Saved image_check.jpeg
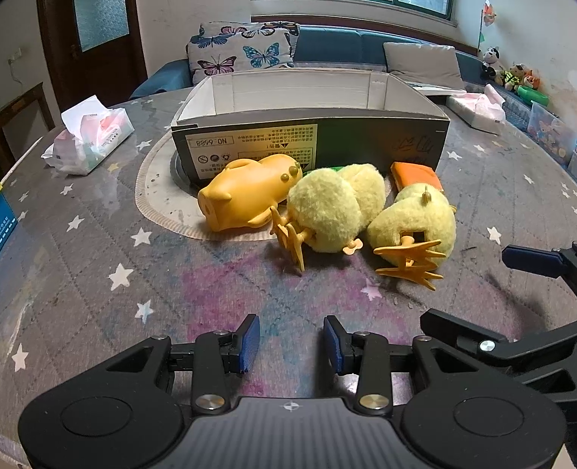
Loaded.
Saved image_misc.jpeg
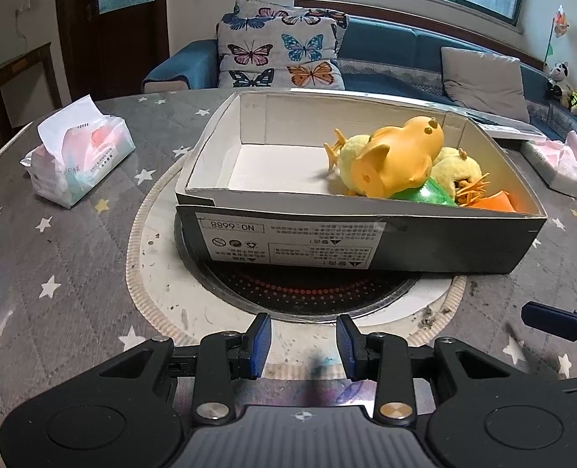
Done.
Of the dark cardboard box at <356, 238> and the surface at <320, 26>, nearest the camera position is the dark cardboard box at <356, 238>.
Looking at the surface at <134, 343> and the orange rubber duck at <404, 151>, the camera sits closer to the surface at <134, 343>.
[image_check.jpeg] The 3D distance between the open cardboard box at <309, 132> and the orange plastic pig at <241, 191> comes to 0.09 meters.
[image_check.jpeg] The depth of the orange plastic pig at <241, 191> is 0.21 meters.
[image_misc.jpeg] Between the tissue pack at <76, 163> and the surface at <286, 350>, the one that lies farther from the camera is the tissue pack at <76, 163>.
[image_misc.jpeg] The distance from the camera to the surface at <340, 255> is 0.22 meters.
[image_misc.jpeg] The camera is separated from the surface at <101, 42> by 1.67 meters.
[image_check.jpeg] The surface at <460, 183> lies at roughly 0.28 meters from the camera.
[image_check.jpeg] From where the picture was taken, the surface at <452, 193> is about 0.27 meters away.
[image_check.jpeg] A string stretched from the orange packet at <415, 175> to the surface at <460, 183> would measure 0.09 meters.
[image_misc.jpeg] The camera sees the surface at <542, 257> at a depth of 0.25 meters.
